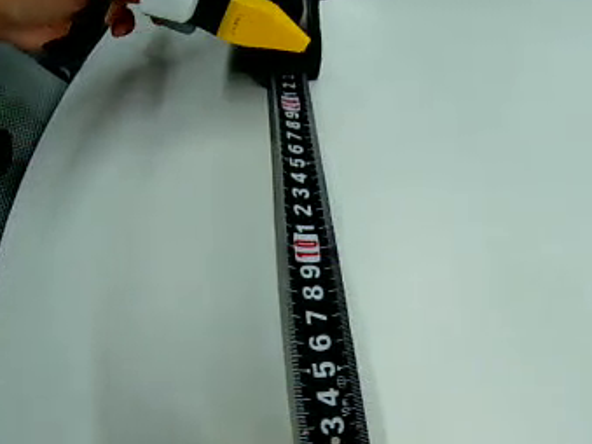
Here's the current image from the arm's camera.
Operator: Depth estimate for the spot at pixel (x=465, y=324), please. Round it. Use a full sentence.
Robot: Relative to the camera, the spot at pixel (x=465, y=324) sits at a depth of 13 cm.
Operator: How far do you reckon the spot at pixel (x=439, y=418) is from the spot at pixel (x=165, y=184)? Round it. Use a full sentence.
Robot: The distance from the spot at pixel (x=439, y=418) to the spot at pixel (x=165, y=184) is 18 cm.
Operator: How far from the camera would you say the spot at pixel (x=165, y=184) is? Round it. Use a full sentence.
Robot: The depth of the spot at pixel (x=165, y=184) is 20 cm.
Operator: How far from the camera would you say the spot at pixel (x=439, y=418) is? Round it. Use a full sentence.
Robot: From the lens, the spot at pixel (x=439, y=418) is about 12 cm away.
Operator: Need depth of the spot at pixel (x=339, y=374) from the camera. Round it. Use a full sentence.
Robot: From where the picture was taken, the spot at pixel (x=339, y=374) is about 11 cm away.
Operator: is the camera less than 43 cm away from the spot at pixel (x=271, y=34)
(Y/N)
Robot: Y
